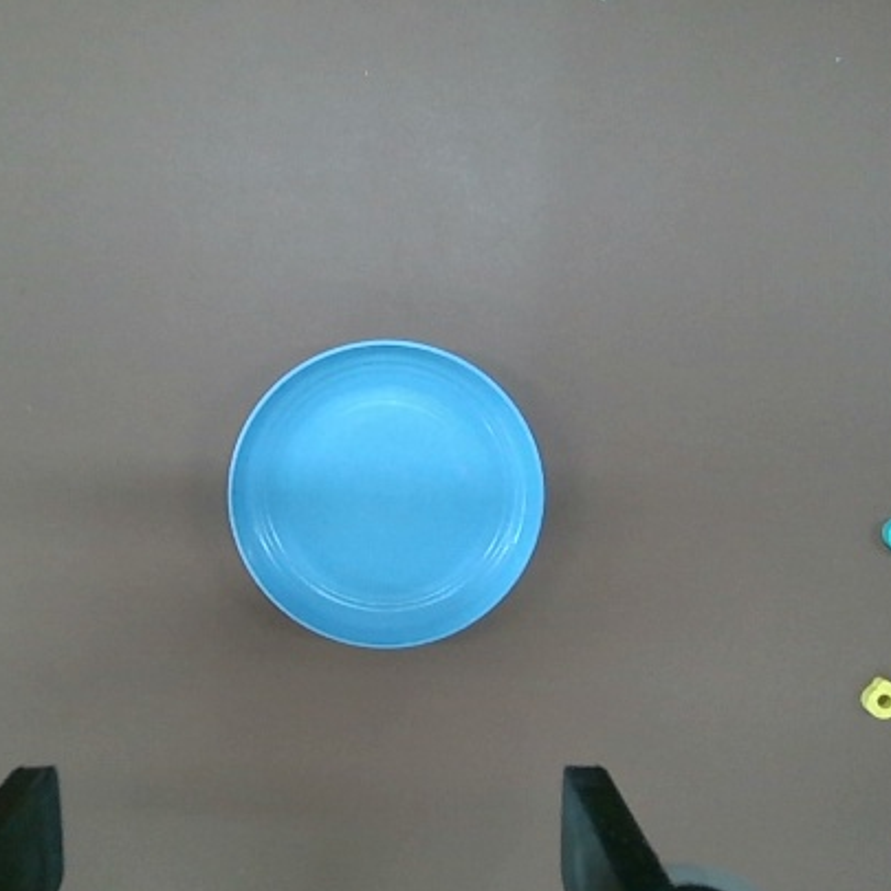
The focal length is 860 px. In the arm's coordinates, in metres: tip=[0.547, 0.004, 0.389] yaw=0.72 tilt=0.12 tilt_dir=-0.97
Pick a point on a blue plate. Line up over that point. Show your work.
Blue plate: at (388, 465)
Where the gripper would land: (359, 436)
Gap right in the image: about 0.019 m
Gap up in the image: about -0.019 m
Image right, in the arm's axes = (cos(yaw), sin(yaw)) = (cos(0.72), sin(0.72)) = (0.752, 0.659)
Image up, in the arm's axes = (-sin(yaw), cos(yaw)) = (-0.659, 0.752)
Move = gap right * image right + gap up * image up = 0.019 * (0.752, 0.659) + (-0.019) * (-0.659, 0.752) = (0.027, -0.002) m
New position = tip + move = (0.547, 0.004) + (0.027, -0.002) = (0.574, 0.002) m
Length of the move = sqrt(0.027^2 + (-0.002)^2) = 0.027 m
Lined up before the move (within 0.02 m)? 0.027 >= 0.02, so no
